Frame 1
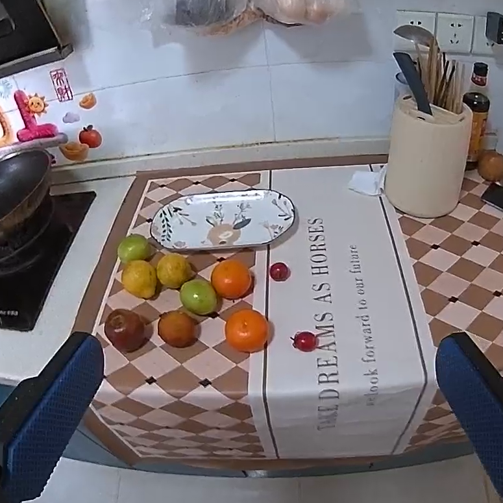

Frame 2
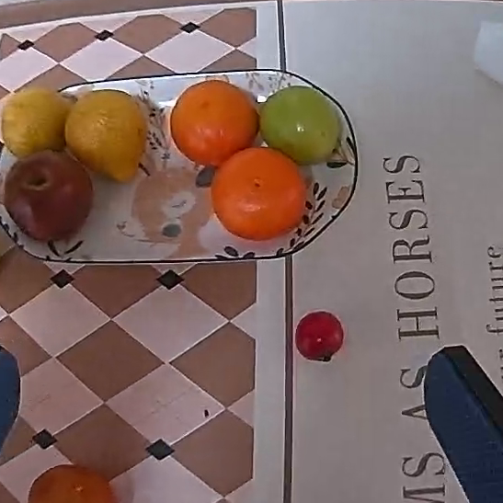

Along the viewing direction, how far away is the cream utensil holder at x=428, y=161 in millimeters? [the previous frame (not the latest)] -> 660mm
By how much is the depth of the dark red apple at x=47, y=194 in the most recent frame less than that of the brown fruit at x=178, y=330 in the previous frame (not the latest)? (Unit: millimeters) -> 182mm
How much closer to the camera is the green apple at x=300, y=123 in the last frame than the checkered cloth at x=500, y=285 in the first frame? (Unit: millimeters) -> 212mm
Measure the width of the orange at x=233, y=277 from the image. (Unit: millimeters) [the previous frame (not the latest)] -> 64mm
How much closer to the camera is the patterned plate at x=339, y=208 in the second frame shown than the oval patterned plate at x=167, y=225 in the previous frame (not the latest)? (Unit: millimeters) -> 399mm
